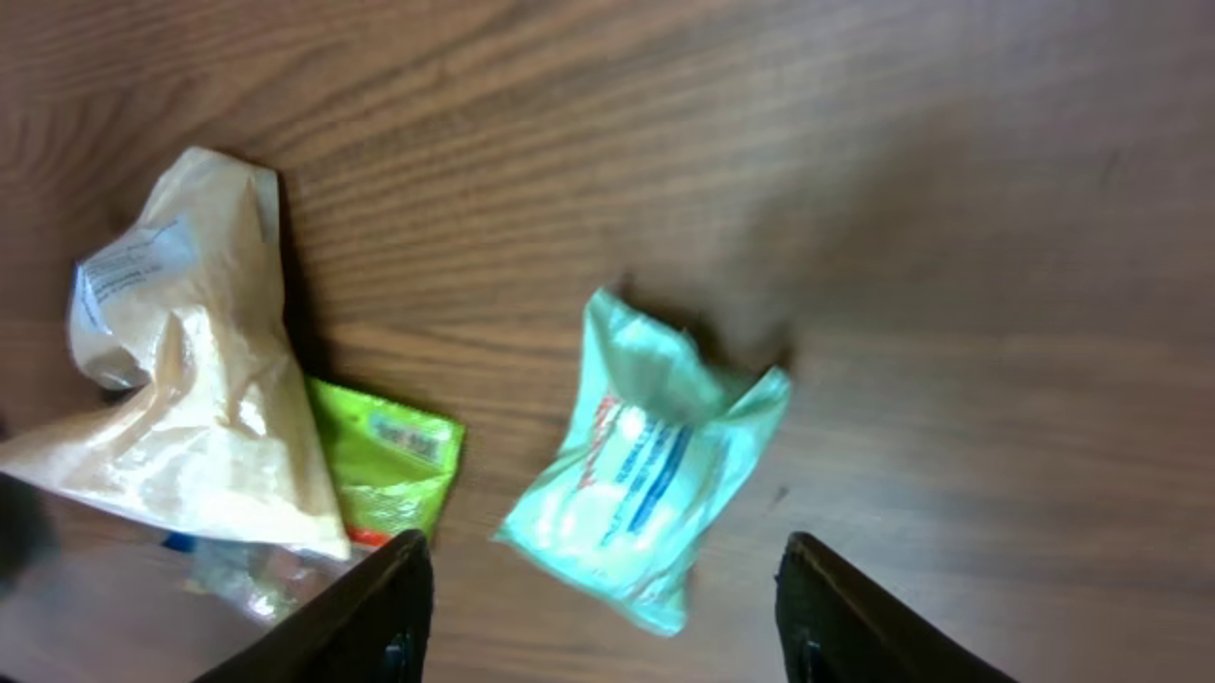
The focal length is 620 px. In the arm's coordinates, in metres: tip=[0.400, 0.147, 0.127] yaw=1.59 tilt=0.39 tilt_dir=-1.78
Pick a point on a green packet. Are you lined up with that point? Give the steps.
Green packet: at (390, 444)
Spot straight below the gripper: (748, 316)
Error right in the image ~ -0.159 m
Error up in the image ~ -0.080 m
Image right, in the arm's axes = (cos(yaw), sin(yaw)) = (cos(1.59), sin(1.59)) = (-0.019, 1.000)
Image up, in the arm's axes = (-sin(yaw), cos(yaw)) = (-1.000, -0.019)
Move = error right * image right + error up * image up = -0.159 * (-0.019, 1.000) + (-0.080) * (-1.000, -0.019) = (0.083, -0.157) m
Goal = tip + move = (0.400, 0.147) + (0.083, -0.157) = (0.483, -0.010) m
Distance to move = sqrt(0.083**2 + (-0.157)**2) = 0.178 m
Lined up (within 0.02 m)? 0.178 >= 0.02, so no
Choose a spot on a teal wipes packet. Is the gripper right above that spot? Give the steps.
Teal wipes packet: at (672, 424)
Spot straight below the gripper: (748, 316)
Error right in the image ~ -0.017 m
Error up in the image ~ -0.031 m
Image right, in the arm's axes = (cos(yaw), sin(yaw)) = (cos(1.59), sin(1.59)) = (-0.019, 1.000)
Image up, in the arm's axes = (-sin(yaw), cos(yaw)) = (-1.000, -0.019)
Move = error right * image right + error up * image up = -0.017 * (-0.019, 1.000) + (-0.031) * (-1.000, -0.019) = (0.031, -0.016) m
Goal = tip + move = (0.400, 0.147) + (0.031, -0.016) = (0.431, 0.131) m
Distance to move = sqrt(0.031**2 + (-0.016)**2) = 0.035 m
Lined up (within 0.02 m)? 0.035 >= 0.02, so no
